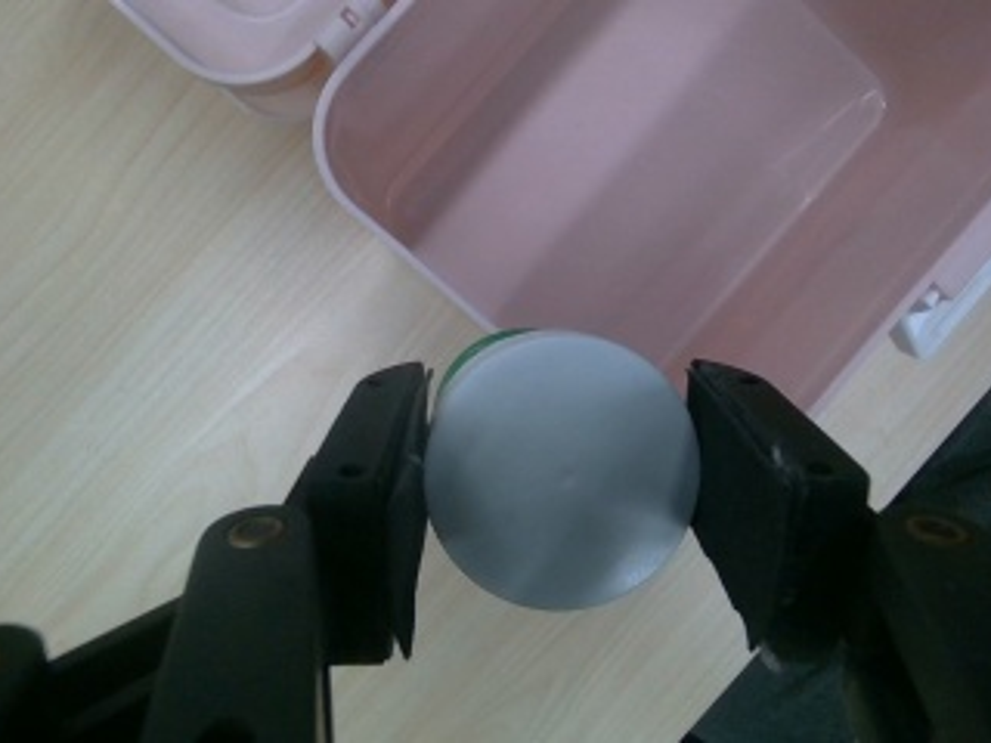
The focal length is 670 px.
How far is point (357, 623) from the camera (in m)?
0.077
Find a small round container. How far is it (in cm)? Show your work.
Pixel: (562, 441)
Edge pixels: (562, 332), (562, 608)
Span in the image = 608 - 332 = 276 px
Actual span: about 3.9 cm
Depth = focal length * actual span / span in the image = 670 * 3.9 / 276 = 9.5 cm
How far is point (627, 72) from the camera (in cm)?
30.1
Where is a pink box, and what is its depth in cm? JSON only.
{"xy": [692, 178], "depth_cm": 30.7}
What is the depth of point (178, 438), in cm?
29.9
